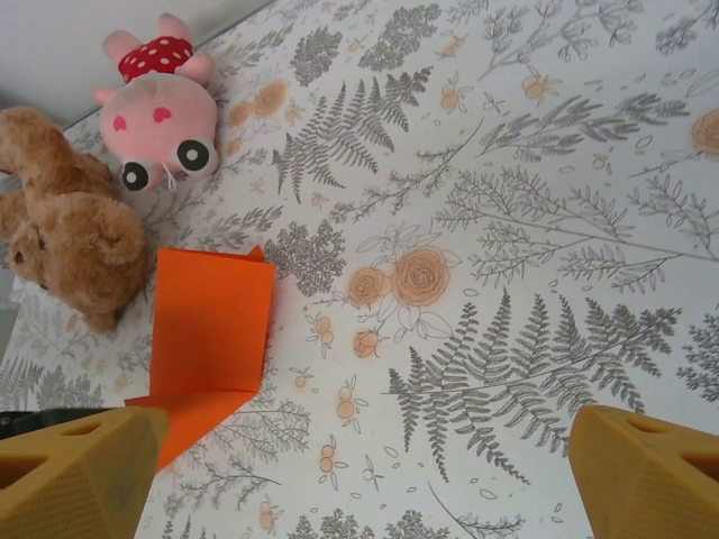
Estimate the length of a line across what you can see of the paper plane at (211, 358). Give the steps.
True size ~ 8.2 cm
Opposite edges: (152, 346), (263, 370)
Apparent size = sqrt((263 - 152)**2 + (370 - 346)**2) = 114 px
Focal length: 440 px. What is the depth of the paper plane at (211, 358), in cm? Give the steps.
Distance = focal length * true size / apparent size = 440 * 8.2 / 114 = 31.6 cm
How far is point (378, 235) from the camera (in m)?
0.313
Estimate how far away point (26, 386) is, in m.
0.528
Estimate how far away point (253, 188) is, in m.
0.402
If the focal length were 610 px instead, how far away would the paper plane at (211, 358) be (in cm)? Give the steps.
Distance = focal length * true size / apparent size = 610 * 8.2 / 114 = 43.9 cm
